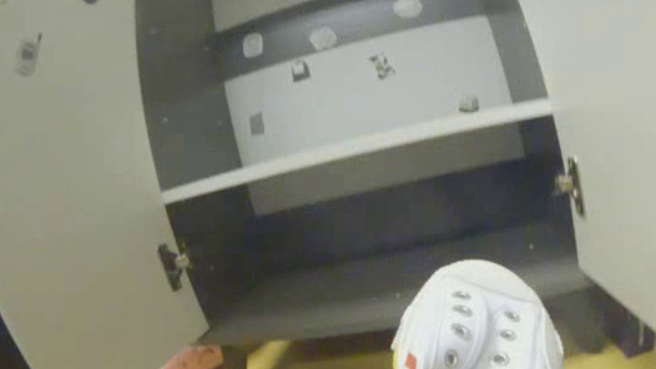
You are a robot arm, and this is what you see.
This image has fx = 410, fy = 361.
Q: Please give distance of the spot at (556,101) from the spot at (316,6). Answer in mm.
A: 500 millimeters
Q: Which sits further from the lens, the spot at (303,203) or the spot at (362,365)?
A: the spot at (303,203)
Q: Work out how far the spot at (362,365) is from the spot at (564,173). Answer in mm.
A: 382 millimeters
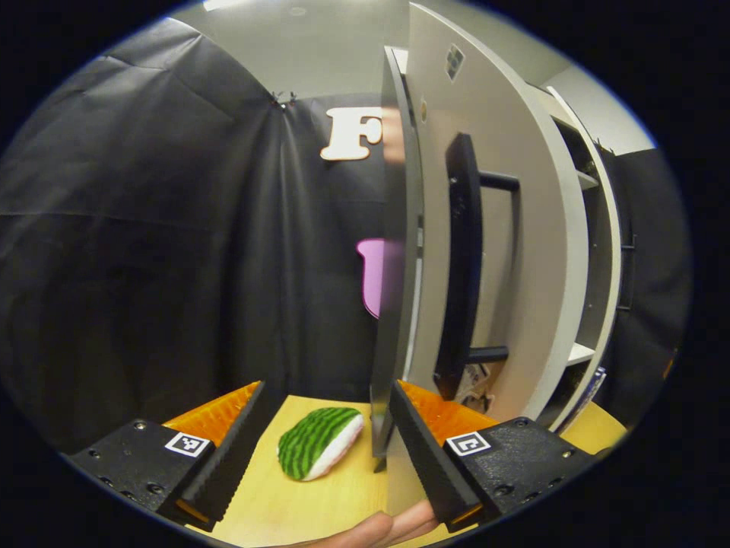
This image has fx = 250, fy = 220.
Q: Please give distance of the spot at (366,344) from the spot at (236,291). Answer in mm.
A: 498 millimeters
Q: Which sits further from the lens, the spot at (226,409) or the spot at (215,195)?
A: the spot at (215,195)
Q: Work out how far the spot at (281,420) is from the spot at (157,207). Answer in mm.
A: 704 millimeters
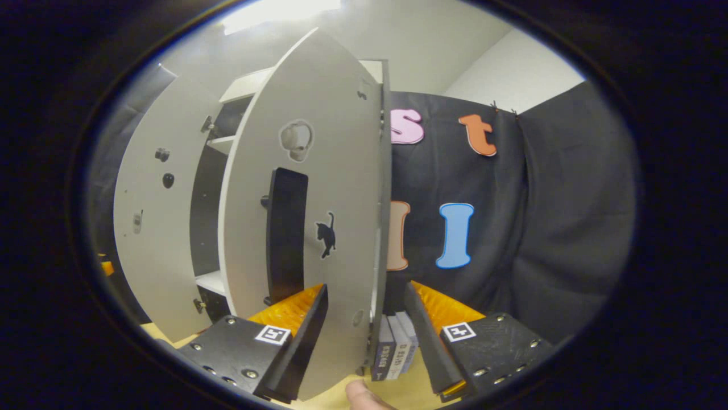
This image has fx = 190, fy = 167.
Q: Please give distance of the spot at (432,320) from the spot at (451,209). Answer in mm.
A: 690 millimeters
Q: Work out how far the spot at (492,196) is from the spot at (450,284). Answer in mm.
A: 477 millimeters
